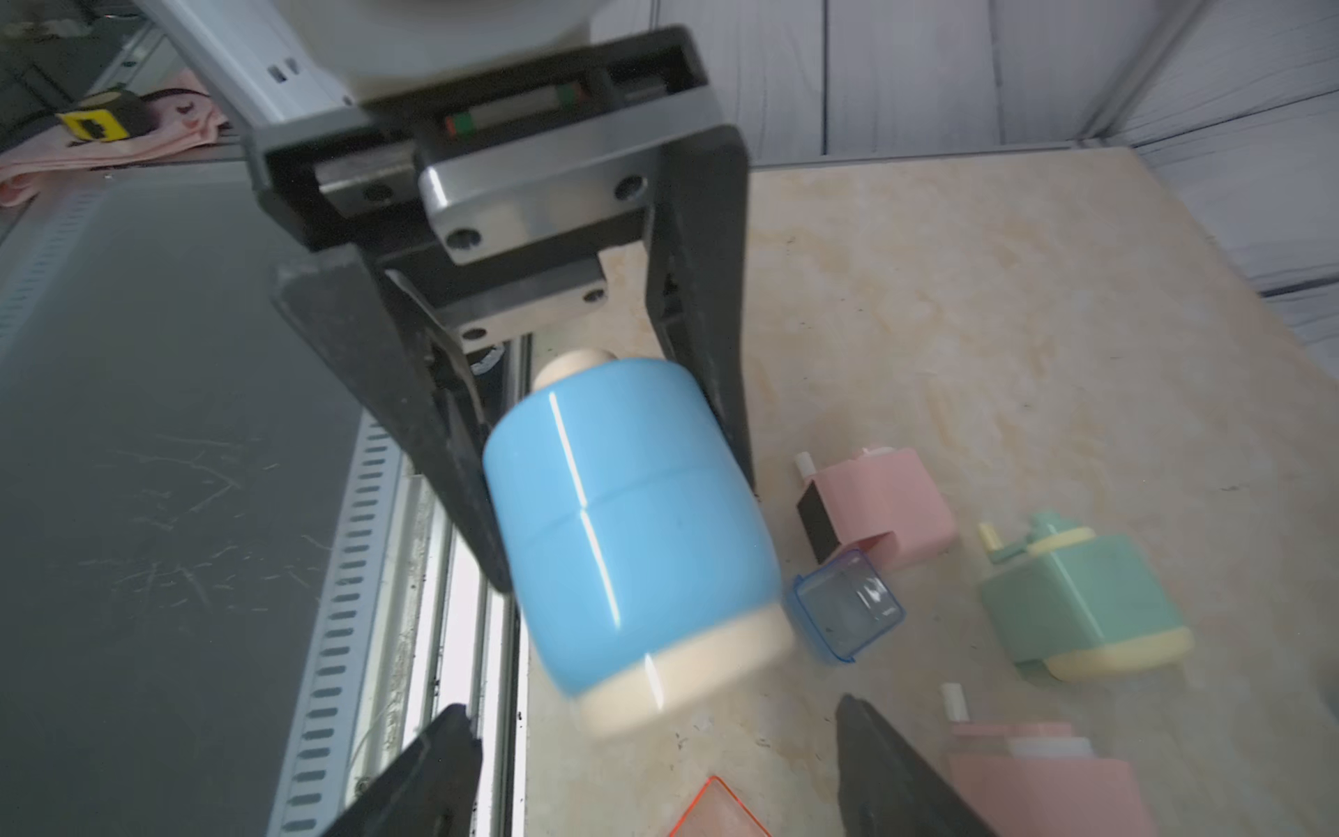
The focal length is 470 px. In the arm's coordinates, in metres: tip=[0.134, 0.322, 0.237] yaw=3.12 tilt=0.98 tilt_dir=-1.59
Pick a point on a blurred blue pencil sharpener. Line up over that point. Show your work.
Blurred blue pencil sharpener: at (623, 522)
Spot straight below the gripper: (662, 713)
Gap right in the image ≈ -0.008 m
Gap up in the image ≈ 0.031 m
Image right, in the arm's axes = (cos(yaw), sin(yaw)) = (cos(3.12), sin(3.12)) = (-1.000, 0.022)
Image up, in the arm's axes = (-sin(yaw), cos(yaw)) = (-0.022, -1.000)
Move = gap right × image right + gap up × image up = -0.008 × (-1.000, 0.022) + 0.031 × (-0.022, -1.000) = (0.007, -0.031) m
Target = tip + move = (0.134, 0.322) + (0.007, -0.031) = (0.141, 0.291) m
Distance to move = √(0.007² + (-0.031)²) = 0.032 m
Lined up to begin with (within 0.02 m)? 0.032 ≥ 0.02, so no
